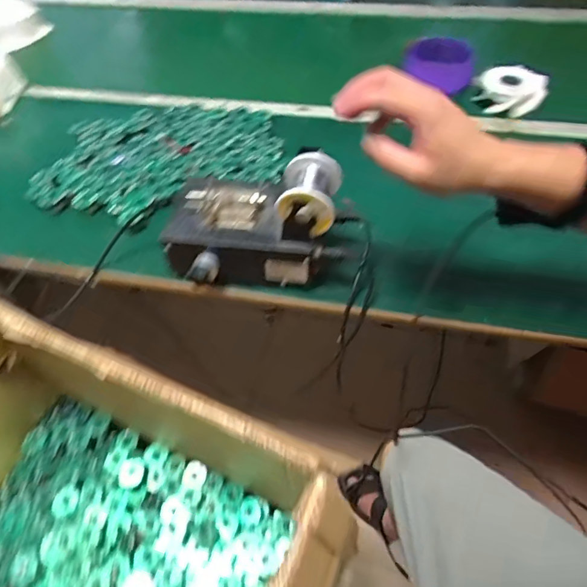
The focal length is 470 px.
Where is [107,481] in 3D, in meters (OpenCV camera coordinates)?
(-0.265, 0.267, 0.664)

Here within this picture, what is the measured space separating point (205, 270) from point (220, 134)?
1.086ft

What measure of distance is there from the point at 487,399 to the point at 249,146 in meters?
0.865

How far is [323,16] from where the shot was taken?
127.5 cm

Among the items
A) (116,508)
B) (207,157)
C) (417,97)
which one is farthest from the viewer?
(207,157)

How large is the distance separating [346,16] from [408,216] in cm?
82.4

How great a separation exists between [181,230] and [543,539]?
581mm

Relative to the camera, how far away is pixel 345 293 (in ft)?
1.946

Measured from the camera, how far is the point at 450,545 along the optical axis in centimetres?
58.1

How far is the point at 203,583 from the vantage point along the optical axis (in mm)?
582

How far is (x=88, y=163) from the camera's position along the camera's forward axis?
75.6 cm

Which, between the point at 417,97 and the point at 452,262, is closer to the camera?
the point at 417,97

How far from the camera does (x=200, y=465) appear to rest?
2.186 ft

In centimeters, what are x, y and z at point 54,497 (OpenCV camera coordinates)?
(-33.1, 28.3, 64.5)

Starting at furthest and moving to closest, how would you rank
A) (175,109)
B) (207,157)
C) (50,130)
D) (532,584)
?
(50,130)
(175,109)
(207,157)
(532,584)

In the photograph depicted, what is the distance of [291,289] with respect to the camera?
1.914 feet

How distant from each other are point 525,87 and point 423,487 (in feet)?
2.299

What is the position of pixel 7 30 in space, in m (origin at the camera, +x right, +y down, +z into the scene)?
(-0.667, -0.613, 1.086)

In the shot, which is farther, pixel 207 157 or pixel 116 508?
pixel 207 157

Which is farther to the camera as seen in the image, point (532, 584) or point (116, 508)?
point (116, 508)

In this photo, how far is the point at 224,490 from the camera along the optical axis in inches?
25.63

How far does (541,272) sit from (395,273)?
7.67 inches

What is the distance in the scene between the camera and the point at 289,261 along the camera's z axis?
55.1 cm
